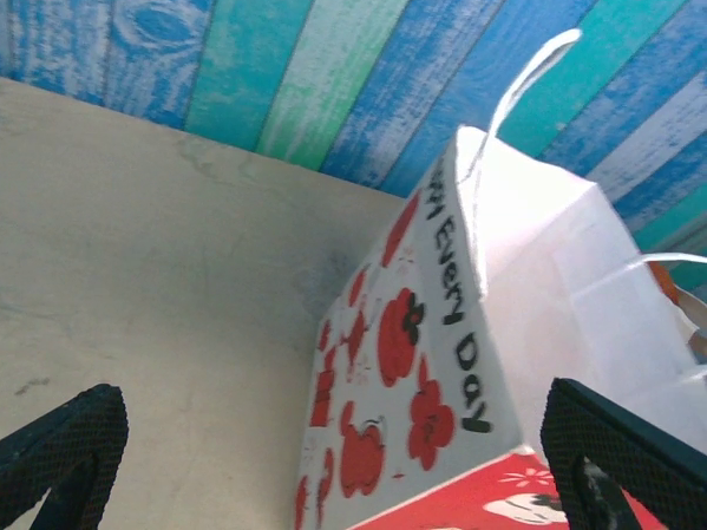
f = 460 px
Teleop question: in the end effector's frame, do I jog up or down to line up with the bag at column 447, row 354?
Down
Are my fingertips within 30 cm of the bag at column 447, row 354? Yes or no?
Yes
